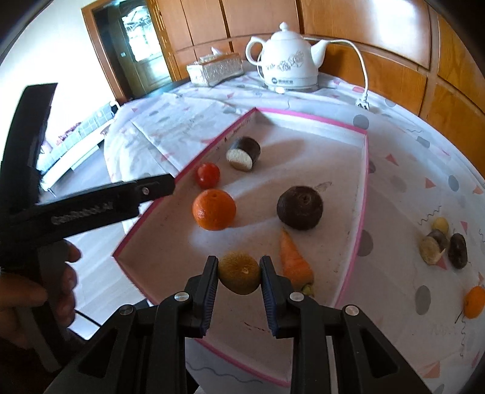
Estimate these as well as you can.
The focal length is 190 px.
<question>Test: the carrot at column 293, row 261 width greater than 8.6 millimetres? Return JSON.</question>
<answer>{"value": true}</answer>
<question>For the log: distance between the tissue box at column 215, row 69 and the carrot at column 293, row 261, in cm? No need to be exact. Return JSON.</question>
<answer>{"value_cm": 62}</answer>
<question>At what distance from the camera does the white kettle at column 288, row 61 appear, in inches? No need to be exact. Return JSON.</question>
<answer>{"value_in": 12}</answer>
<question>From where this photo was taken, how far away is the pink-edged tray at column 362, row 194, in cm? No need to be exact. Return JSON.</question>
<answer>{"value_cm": 15}</answer>
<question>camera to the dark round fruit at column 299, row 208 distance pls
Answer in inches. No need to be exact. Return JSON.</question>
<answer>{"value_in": 6}</answer>
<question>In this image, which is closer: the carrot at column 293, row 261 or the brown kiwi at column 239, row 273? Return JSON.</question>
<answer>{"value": "brown kiwi"}</answer>
